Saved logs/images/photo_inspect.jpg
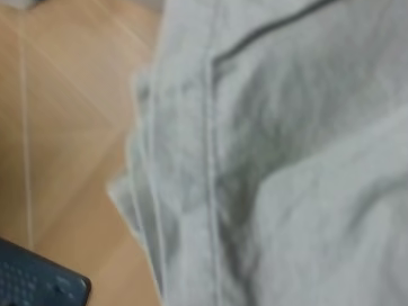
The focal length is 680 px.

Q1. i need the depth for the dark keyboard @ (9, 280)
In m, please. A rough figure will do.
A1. 1.2 m.

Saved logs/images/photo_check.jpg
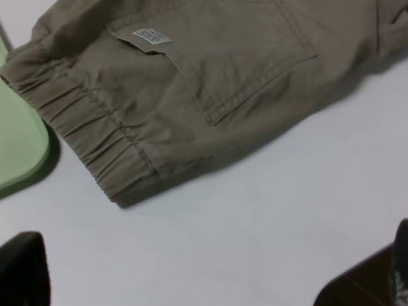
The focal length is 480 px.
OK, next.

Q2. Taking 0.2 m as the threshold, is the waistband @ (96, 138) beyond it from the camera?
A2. Yes.

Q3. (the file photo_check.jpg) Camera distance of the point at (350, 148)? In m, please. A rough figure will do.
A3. 0.4 m.

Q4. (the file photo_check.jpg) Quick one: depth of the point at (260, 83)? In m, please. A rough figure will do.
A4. 0.4 m.

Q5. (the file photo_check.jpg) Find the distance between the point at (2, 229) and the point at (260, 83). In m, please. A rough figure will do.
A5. 0.2 m.

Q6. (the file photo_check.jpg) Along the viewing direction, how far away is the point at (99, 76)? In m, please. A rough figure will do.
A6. 0.4 m.

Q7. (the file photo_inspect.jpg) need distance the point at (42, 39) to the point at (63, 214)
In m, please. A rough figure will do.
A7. 0.3 m.

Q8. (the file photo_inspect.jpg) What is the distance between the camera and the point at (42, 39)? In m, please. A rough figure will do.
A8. 1.2 m.

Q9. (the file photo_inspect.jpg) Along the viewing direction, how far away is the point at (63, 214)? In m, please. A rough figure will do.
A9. 1.2 m.

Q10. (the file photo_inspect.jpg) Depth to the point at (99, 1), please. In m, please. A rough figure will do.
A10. 1.2 m.

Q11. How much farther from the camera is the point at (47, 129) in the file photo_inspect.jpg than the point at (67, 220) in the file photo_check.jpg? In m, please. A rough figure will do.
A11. 0.8 m.

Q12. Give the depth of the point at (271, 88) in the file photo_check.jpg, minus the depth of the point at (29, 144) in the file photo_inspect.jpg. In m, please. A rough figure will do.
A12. -0.8 m.

